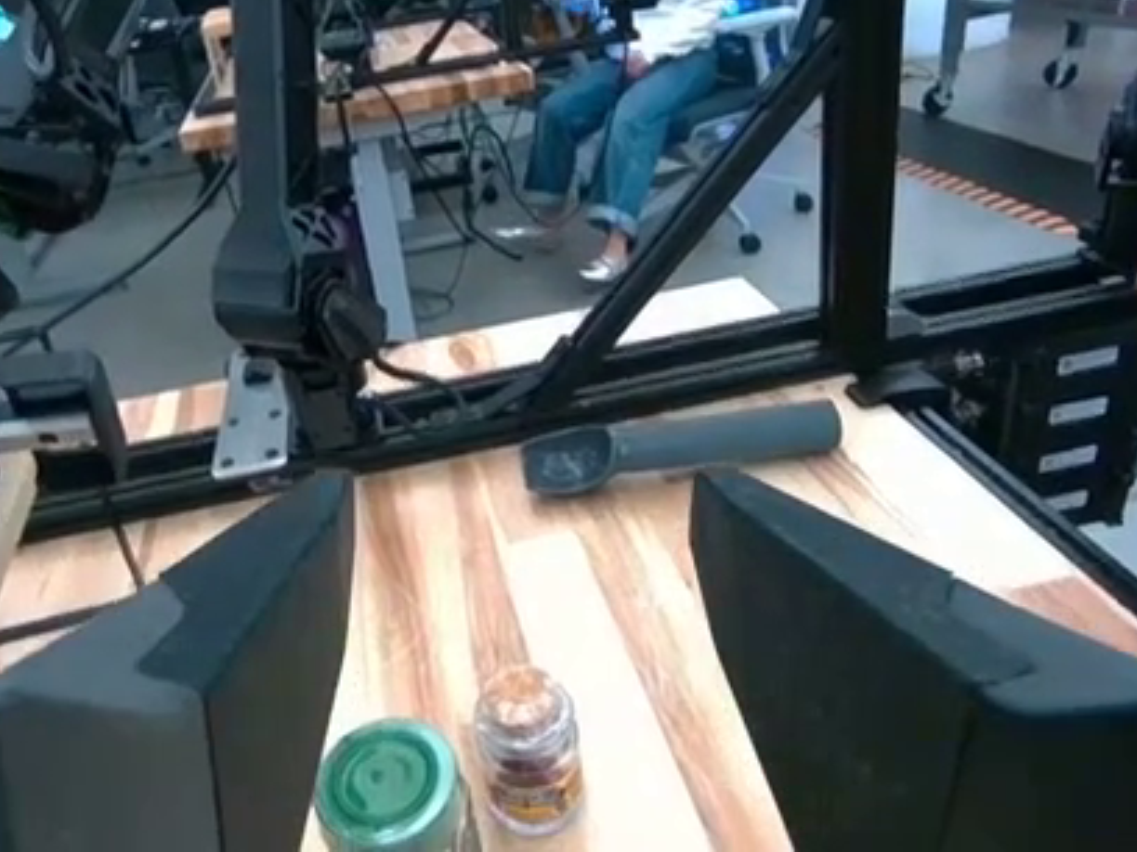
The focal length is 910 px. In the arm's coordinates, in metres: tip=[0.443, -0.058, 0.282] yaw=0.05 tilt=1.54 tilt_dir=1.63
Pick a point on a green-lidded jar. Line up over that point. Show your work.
Green-lidded jar: pixel (388, 797)
Where the gripper would land: below the image
Gap right in the image ≈ -0.058 m
Gap up in the image ≈ 0.106 m
Image right, in the arm's axes = (cos(yaw), sin(yaw)) = (cos(0.05), sin(0.05)) = (0.999, 0.050)
Image up, in the arm's axes = (-sin(yaw), cos(yaw)) = (-0.050, 0.999)
Move = gap right × image right + gap up × image up = -0.058 × (0.999, 0.050) + 0.106 × (-0.050, 0.999) = (-0.063, 0.103) m
New position = tip + move = (0.443, -0.058) + (-0.063, 0.103) = (0.380, 0.045) m
Length of the move = √((-0.063)² + 0.103²) = 0.121 m
Lined up before the move (within 0.02 m)? 0.121 ≥ 0.02, so no
